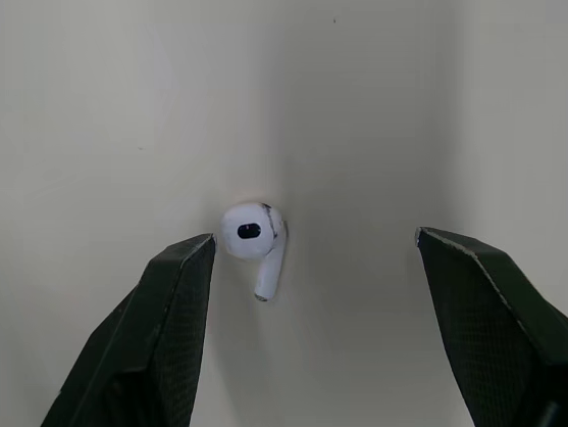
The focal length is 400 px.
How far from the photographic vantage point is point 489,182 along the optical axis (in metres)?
0.12

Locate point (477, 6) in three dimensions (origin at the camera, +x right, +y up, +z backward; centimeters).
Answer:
(5.0, 5.3, -9.9)

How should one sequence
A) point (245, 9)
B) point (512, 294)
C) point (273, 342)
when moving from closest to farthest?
point (512, 294) → point (245, 9) → point (273, 342)

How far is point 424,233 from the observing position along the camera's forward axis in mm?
107

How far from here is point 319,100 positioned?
104 millimetres

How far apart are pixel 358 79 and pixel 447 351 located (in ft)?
0.23

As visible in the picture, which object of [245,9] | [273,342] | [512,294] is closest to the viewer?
[512,294]

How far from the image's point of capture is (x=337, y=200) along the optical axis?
11.3cm

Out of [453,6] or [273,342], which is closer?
[453,6]

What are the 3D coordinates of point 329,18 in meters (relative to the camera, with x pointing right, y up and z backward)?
(0.011, 0.048, -0.097)

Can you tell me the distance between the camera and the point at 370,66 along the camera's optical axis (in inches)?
4.02

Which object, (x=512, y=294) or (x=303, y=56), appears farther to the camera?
(x=303, y=56)

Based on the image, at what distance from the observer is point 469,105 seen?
4.23 inches

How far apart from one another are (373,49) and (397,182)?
0.120ft

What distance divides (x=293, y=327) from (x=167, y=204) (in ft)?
0.18

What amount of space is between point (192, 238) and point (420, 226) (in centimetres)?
6.6

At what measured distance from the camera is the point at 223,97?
10.2 cm

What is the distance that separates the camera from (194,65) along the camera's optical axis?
99 millimetres

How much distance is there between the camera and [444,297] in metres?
0.09

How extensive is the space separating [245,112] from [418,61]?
47mm

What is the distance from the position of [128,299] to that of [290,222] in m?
0.05

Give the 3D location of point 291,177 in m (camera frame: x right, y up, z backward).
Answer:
(0.002, 0.010, -0.110)
